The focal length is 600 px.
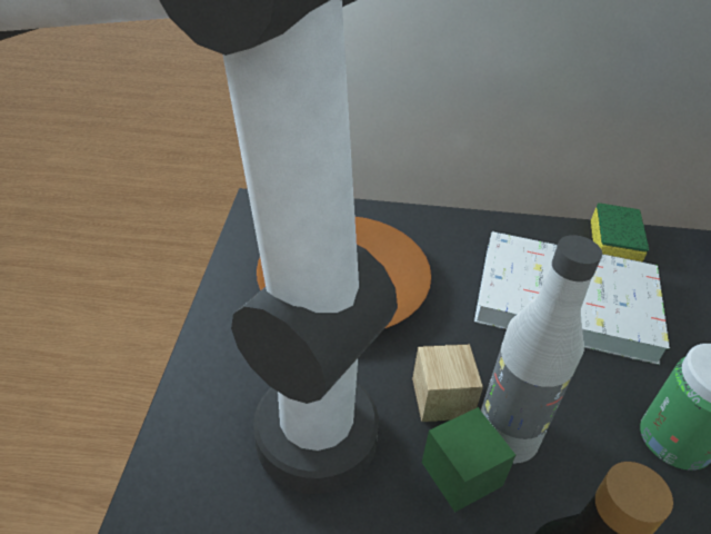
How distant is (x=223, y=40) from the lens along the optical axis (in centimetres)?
27.8

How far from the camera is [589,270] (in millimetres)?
406

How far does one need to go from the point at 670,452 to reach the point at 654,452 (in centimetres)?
1.6

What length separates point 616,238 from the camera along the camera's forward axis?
2.446ft

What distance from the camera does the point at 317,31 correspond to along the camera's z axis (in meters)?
0.291

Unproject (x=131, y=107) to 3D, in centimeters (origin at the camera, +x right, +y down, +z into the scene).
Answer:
(-101.6, -72.4, 271.4)

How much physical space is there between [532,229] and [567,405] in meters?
0.281

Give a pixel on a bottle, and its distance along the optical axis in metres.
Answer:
(541,350), 0.449 metres

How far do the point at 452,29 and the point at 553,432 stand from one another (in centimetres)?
57.1

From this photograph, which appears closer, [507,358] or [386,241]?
[507,358]

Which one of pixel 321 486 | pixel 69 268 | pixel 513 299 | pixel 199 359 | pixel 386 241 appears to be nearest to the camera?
pixel 321 486

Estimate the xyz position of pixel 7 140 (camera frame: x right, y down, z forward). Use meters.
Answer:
(-1.434, -0.519, 2.461)

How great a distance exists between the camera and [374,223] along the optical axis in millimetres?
759

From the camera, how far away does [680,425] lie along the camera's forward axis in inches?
20.29

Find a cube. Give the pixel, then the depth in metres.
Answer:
(446, 382), 0.546 metres

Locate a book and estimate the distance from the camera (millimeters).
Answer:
[607, 308], 660 millimeters

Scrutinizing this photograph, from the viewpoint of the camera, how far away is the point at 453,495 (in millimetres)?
500

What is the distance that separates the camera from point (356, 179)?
3.398 ft

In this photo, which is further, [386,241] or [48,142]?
[48,142]

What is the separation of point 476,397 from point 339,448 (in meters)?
0.138
